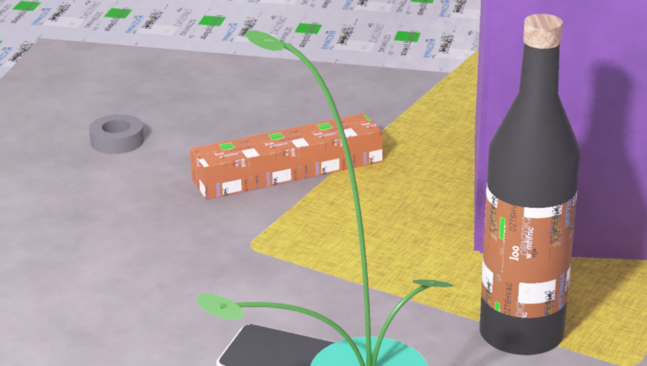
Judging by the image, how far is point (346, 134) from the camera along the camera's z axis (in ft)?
5.084

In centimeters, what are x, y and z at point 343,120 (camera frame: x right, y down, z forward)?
(2.2, -6.9, 157.9)

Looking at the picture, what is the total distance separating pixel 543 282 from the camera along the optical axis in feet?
4.046

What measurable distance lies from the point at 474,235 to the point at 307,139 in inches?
9.14

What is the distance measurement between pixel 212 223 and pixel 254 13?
2156 mm

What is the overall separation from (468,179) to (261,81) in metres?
0.337

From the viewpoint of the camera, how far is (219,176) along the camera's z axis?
1502 millimetres

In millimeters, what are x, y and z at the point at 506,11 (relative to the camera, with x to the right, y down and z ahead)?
(163, -153, 1288)

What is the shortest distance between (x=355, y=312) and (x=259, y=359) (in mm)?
119

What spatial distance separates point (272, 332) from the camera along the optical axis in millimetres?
1290

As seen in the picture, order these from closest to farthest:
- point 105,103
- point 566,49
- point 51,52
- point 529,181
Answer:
1. point 529,181
2. point 566,49
3. point 105,103
4. point 51,52

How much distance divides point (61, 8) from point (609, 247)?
2454 mm

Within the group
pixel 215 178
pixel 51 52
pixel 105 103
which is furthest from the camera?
pixel 51 52

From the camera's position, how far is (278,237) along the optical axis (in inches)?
56.86

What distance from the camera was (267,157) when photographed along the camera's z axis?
1.515m

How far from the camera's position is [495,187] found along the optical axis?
1.209 meters

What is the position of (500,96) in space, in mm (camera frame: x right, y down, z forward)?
(163, -80, 1330)

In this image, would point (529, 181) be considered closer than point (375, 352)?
No

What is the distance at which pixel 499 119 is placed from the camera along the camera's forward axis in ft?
4.401

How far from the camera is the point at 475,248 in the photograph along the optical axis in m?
1.418

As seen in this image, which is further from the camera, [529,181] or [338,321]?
[338,321]

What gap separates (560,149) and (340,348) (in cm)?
24.3
